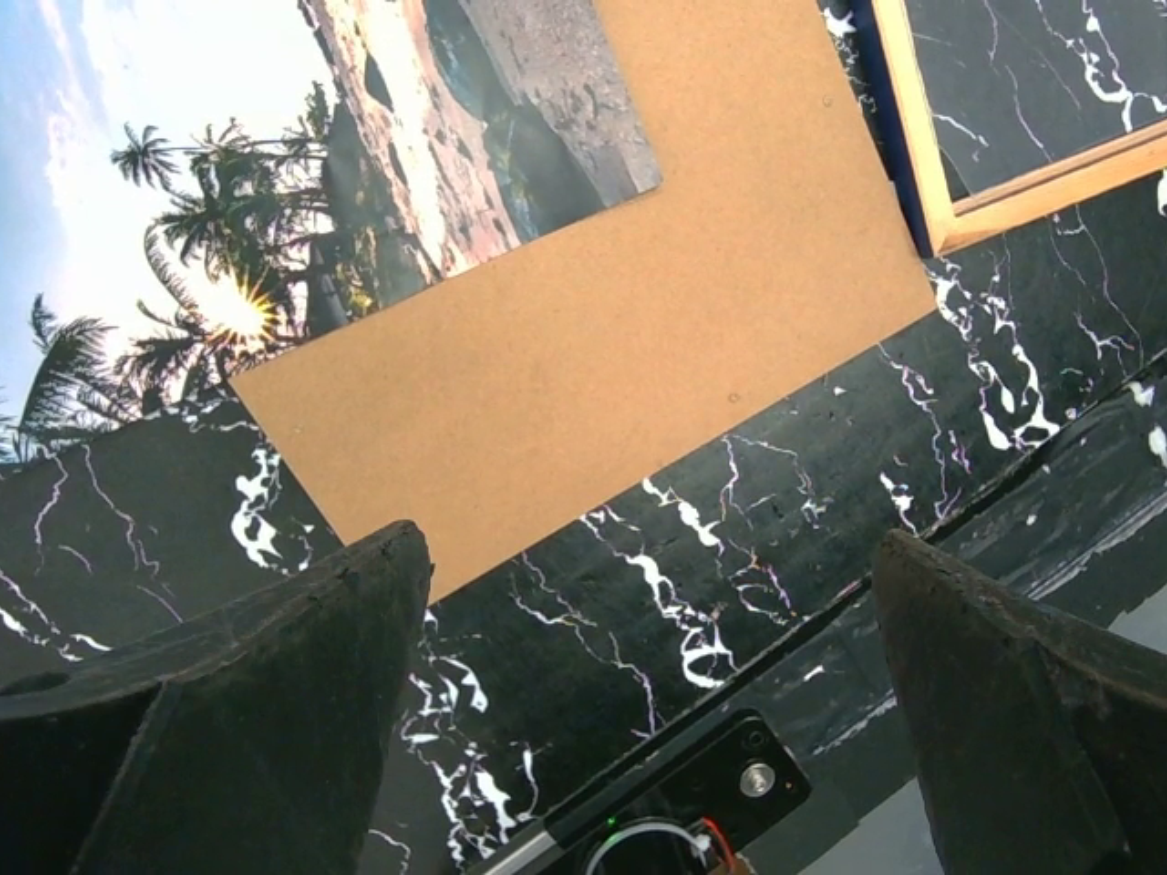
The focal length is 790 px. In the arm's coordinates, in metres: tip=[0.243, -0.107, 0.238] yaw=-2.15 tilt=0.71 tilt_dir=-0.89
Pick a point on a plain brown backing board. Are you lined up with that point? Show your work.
Plain brown backing board: pixel (484, 409)
Spot straight below the gripper: (533, 386)
Error right in the picture ≈ -0.022 m
Error up in the picture ≈ -0.010 m
Picture right, in the arm's axes = (cos(yaw), sin(yaw)) = (cos(-2.15), sin(-2.15)) = (-0.547, -0.837)
Picture up, in the arm's axes = (-sin(yaw), cos(yaw)) = (0.837, -0.547)
Move = error right * picture right + error up * picture up = -0.022 * (-0.547, -0.837) + (-0.010) * (0.837, -0.547) = (0.004, 0.024) m
New position = tip + move = (0.243, -0.107) + (0.004, 0.024) = (0.247, -0.083) m
Distance to move = sqrt(0.004^2 + 0.024^2) = 0.024 m
Lined up (within 0.02 m)? 0.024 >= 0.02, so no
